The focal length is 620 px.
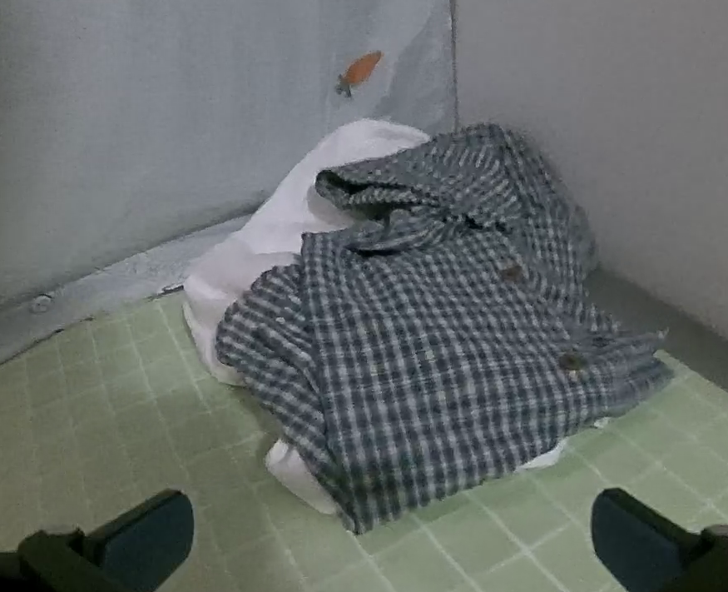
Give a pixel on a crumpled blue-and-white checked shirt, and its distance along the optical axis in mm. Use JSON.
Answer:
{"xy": [427, 355], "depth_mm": 362}

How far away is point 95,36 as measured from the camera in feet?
1.64

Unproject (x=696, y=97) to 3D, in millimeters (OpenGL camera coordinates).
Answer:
(249, 155, -406)

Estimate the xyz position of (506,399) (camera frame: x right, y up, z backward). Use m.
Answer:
(0.082, -0.059, -0.350)

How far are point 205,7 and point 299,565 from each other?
492 millimetres

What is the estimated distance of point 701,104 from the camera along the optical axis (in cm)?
40.4

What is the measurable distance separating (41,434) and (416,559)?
33.0 cm

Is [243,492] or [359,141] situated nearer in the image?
[243,492]

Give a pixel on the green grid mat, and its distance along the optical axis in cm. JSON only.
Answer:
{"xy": [468, 564], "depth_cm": 32.3}

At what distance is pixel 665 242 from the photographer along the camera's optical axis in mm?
486

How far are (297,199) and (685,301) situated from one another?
0.39m

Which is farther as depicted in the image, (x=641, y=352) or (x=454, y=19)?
(x=454, y=19)

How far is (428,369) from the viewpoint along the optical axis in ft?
1.17

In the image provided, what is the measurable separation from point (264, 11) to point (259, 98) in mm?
91

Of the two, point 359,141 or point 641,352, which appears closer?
point 641,352

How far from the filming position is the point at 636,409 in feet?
1.36

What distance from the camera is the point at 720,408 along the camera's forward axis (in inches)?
15.92

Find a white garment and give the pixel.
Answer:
(285, 231)

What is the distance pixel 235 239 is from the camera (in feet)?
1.98

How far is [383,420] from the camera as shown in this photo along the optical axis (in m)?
0.34
